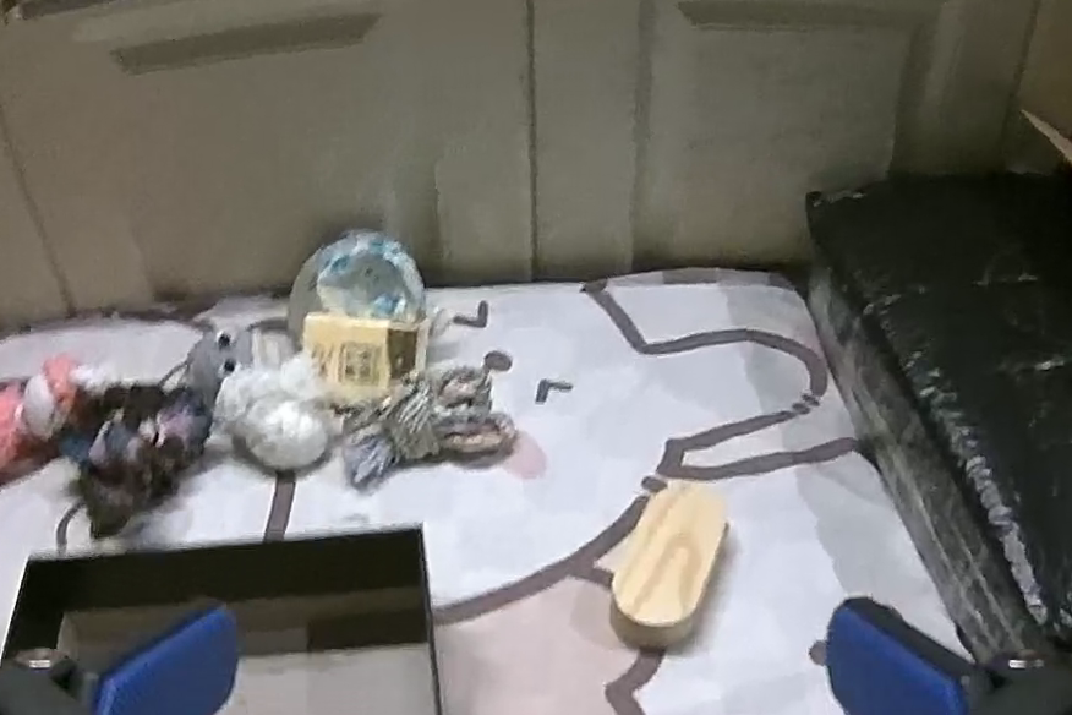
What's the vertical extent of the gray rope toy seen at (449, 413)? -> 4.1 cm
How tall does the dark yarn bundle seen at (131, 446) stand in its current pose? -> 4.9 cm
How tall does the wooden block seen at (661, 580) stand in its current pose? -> 2.1 cm
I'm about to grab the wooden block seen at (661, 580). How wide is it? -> 4.3 cm
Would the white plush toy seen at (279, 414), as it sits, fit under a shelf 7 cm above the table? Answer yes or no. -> Yes
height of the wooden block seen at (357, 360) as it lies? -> 4.6 cm
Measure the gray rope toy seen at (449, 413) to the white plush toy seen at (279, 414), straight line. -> 9.6 cm
